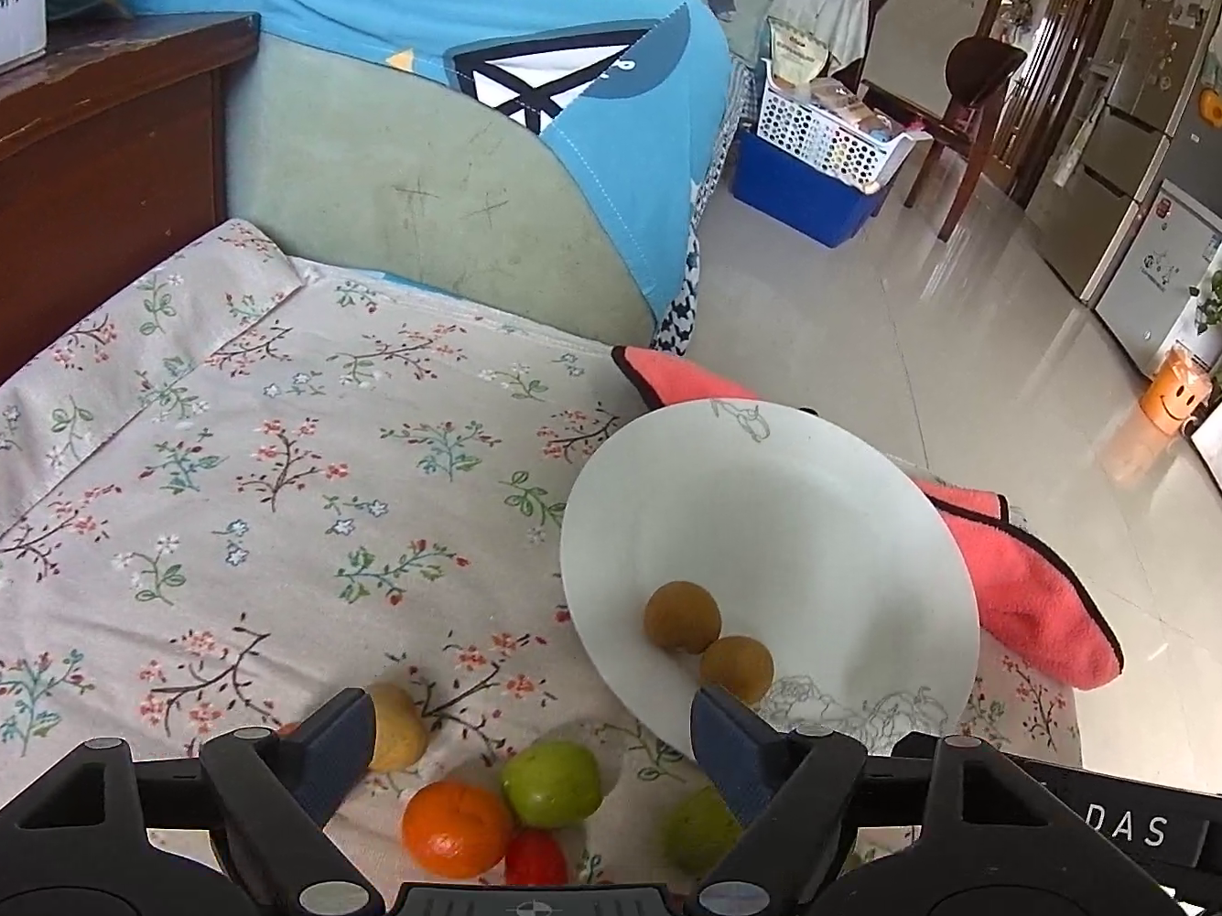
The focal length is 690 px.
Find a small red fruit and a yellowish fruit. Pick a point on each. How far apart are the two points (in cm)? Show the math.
Small red fruit: at (535, 859), depth ≈ 19.4 cm
Yellowish fruit: at (400, 727), depth ≈ 20.7 cm
Gap across the image ≈ 5.8 cm
Depth gap = 20.7 − 19.4 = 1.3 cm
Distance = √(gap across the image² + depth gap²) = √(5.8² + 1.3²) = 5.9 cm
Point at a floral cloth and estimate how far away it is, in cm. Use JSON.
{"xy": [215, 498], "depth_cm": 28.1}
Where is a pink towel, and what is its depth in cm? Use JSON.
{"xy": [1030, 598], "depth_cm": 29.5}
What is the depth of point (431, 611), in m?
0.265
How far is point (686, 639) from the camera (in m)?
0.255
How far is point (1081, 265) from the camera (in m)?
2.113
